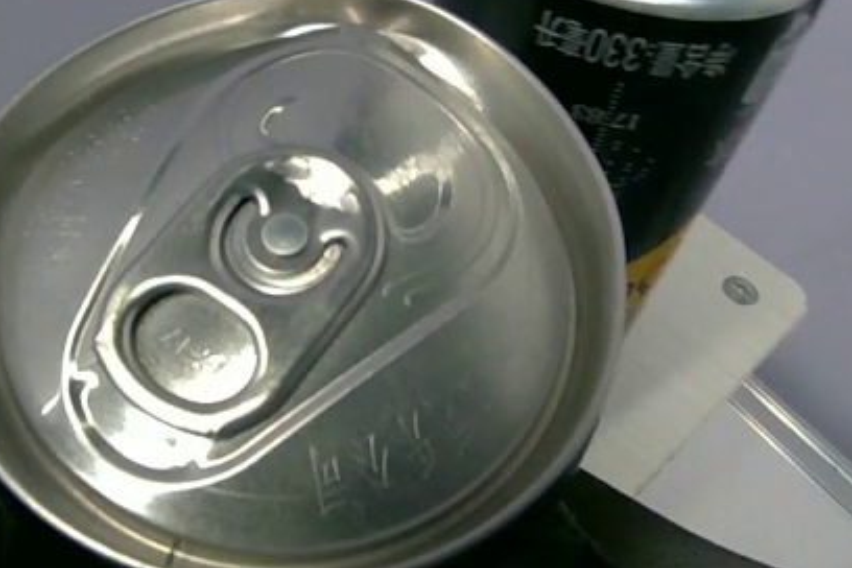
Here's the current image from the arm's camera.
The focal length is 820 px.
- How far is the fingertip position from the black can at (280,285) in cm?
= 5.2
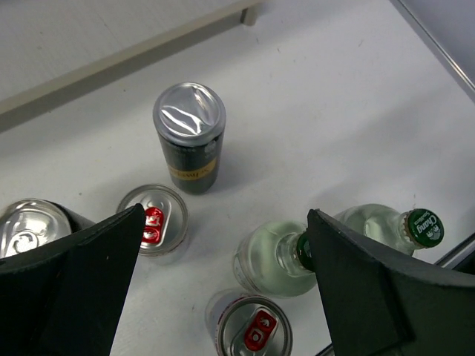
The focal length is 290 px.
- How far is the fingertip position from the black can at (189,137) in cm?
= 8.7
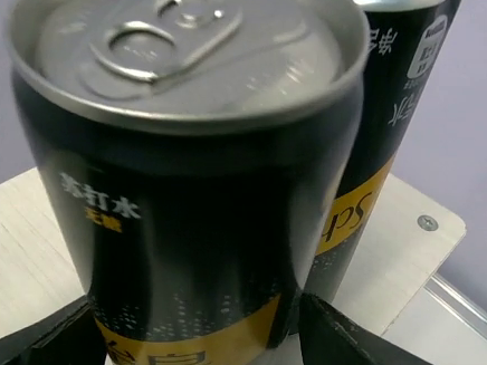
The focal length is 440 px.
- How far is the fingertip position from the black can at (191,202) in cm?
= 8.9
